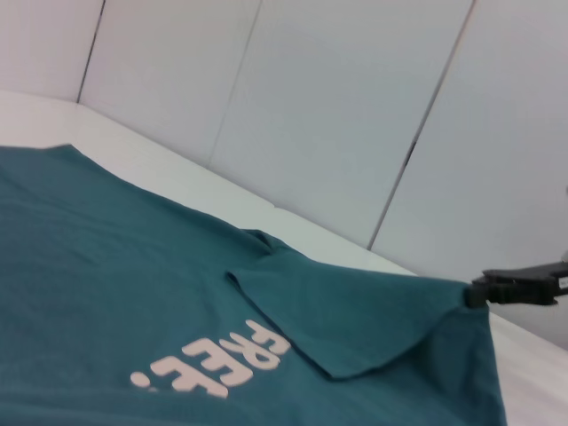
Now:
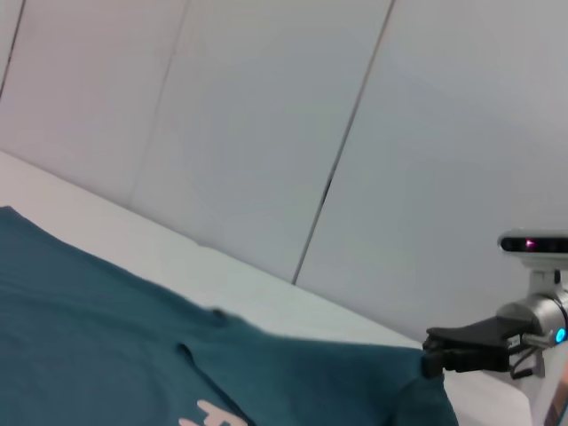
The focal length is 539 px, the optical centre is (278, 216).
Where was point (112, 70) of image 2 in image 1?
[196, 30]
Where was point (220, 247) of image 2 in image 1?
[296, 209]
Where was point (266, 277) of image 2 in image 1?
[341, 241]
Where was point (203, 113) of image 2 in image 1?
[284, 73]
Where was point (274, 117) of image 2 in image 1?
[357, 78]
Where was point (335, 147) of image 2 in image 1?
[420, 111]
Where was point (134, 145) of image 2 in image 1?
[215, 105]
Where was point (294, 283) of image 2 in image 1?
[369, 249]
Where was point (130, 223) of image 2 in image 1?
[209, 182]
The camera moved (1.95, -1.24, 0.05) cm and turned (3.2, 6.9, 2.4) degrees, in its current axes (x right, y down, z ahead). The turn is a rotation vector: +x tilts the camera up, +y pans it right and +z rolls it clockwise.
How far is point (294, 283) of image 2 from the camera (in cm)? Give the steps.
Match in image 1: (369, 249)
Lens distortion: small
Without the rotation = (369, 249) rotated by (-3.2, -6.9, -2.4) degrees = (305, 276)
Parallax in x = 305 - 294 = 11 px
Pixels from centre = 305 - 278 = 27 px
Depth = (focal length · move right - pixels from centre · move ahead) / parallax = (539 · 1.95 - 27 · 0.05) / 11 = (1051.05 - 1.35) / 11 = 1049.7 / 11 = 95.4 cm
